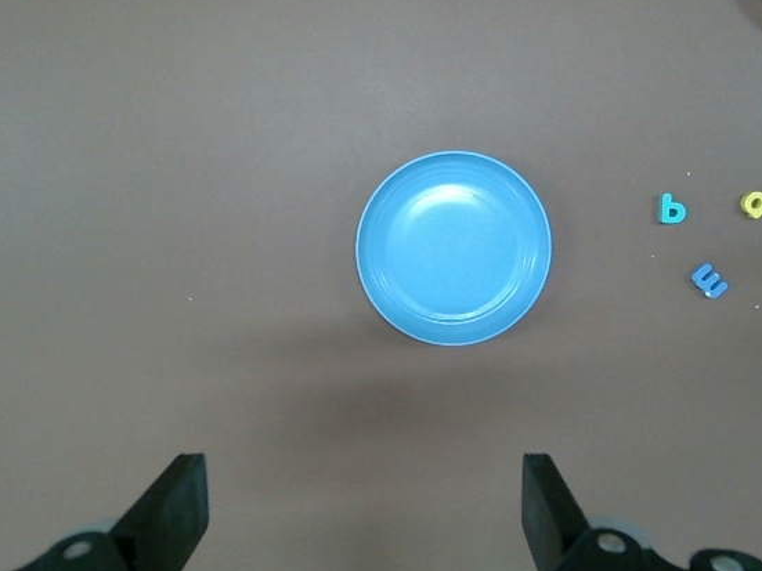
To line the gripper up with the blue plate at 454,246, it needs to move 6.6 centimetres to the right.
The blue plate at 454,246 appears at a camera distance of 55.7 centimetres.
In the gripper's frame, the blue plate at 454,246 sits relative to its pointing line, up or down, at 4.5 centimetres up.
